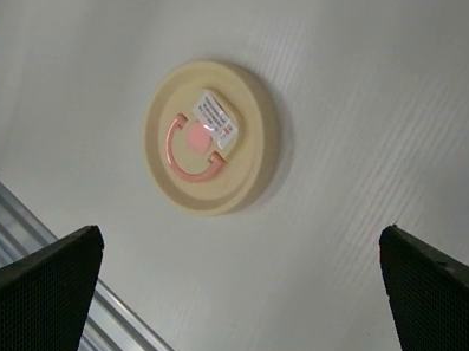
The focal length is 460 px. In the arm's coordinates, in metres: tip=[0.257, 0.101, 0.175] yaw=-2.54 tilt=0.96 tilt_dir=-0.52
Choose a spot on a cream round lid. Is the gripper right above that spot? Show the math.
Cream round lid: pixel (210, 131)
Spot straight below the gripper: (378, 195)
Offset right in the picture ≈ -0.116 m
Offset up in the picture ≈ 0.042 m
Picture right, in the arm's axes = (cos(yaw), sin(yaw)) = (cos(-2.54), sin(-2.54)) = (-0.824, -0.566)
Picture up, in the arm's axes = (-sin(yaw), cos(yaw)) = (0.566, -0.824)
Move = offset right × picture right + offset up × picture up = -0.116 × (-0.824, -0.566) + 0.042 × (0.566, -0.824) = (0.119, 0.031) m
New position = tip + move = (0.257, 0.101) + (0.119, 0.031) = (0.376, 0.132) m
Length of the move = √(0.119² + 0.031²) = 0.123 m
Lined up (within 0.02 m)? 0.123 ≥ 0.02, so no
